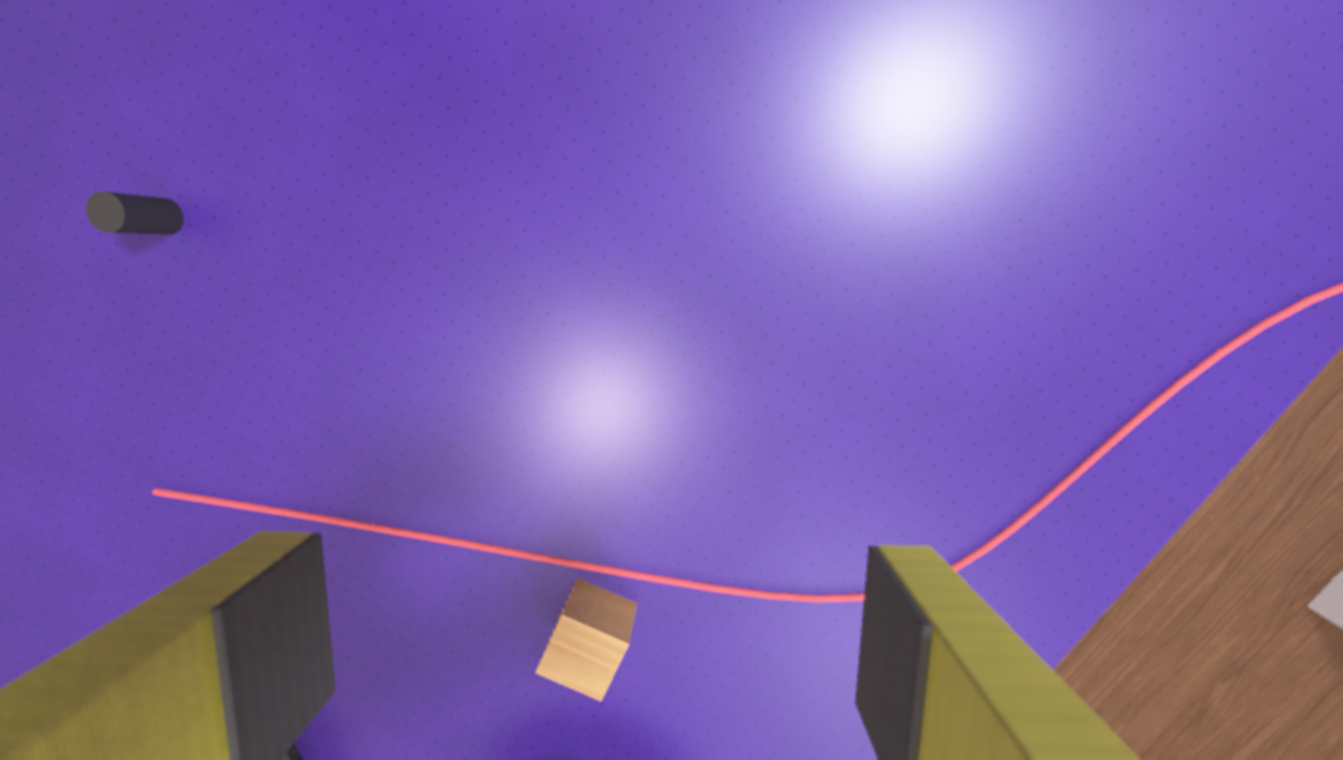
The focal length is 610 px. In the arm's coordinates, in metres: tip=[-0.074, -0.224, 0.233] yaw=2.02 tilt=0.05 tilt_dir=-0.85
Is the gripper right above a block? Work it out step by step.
Block: pixel (588, 640)
Where the gripper would land: (673, 367)
Error right in the image ≈ -0.033 m
Error up in the image ≈ -0.114 m
Image right, in the arm's axes = (cos(yaw), sin(yaw)) = (cos(2.02), sin(2.02)) = (-0.434, 0.901)
Image up, in the arm's axes = (-sin(yaw), cos(yaw)) = (-0.901, -0.434)
Move = error right × image right + error up × image up = -0.033 × (-0.434, 0.901) + (-0.114) × (-0.901, -0.434) = (0.117, 0.020) m
Goal = tip + move = (-0.074, -0.224) + (0.117, 0.020) = (0.043, -0.204) m
Distance to move = √(0.117² + 0.020²) = 0.119 m
Lined up (within 0.02 m)? 0.119 ≥ 0.02, so no
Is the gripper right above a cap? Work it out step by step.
Cap: pixel (133, 214)
Where the gripper would land: (673, 367)
Error right in the image ≈ -0.216 m
Error up in the image ≈ 0.061 m
Image right, in the arm's axes = (cos(yaw), sin(yaw)) = (cos(2.02), sin(2.02)) = (-0.434, 0.901)
Image up, in the arm's axes = (-sin(yaw), cos(yaw)) = (-0.901, -0.434)
Move = error right × image right + error up × image up = -0.216 × (-0.434, 0.901) + 0.061 × (-0.901, -0.434) = (0.039, -0.221) m
Goal = tip + move = (-0.074, -0.224) + (0.039, -0.221) = (-0.035, -0.445) m
Distance to move = √(0.039² + (-0.221)²) = 0.224 m
Lined up (within 0.02 m)? 0.224 ≥ 0.02, so no
